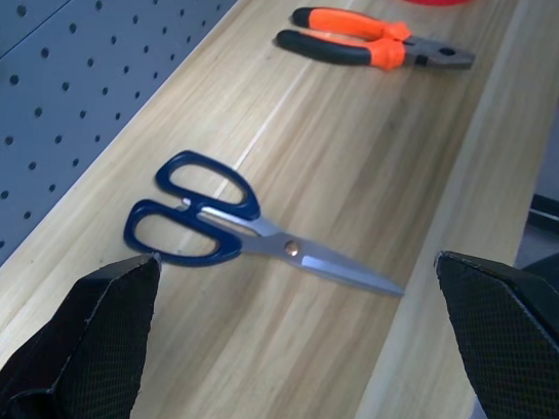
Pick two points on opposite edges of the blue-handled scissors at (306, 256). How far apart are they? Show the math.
Actual span ≈ 15.1 cm
Edge pixels: (181, 207), (402, 293)
Span in the image = √((402 − 181)² + (293 − 207)²) = 237 px
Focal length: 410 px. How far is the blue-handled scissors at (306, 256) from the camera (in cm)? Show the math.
Depth = focal length × actual span ÷ span in the image = 410 × 15.1 ÷ 237 = 26.1 cm
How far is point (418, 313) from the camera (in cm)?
24.0
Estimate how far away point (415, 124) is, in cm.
30.5
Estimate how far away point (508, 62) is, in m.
0.331
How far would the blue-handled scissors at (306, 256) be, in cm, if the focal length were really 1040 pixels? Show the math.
Depth = focal length × actual span ÷ span in the image = 1040 × 15.1 ÷ 237 = 66.3 cm
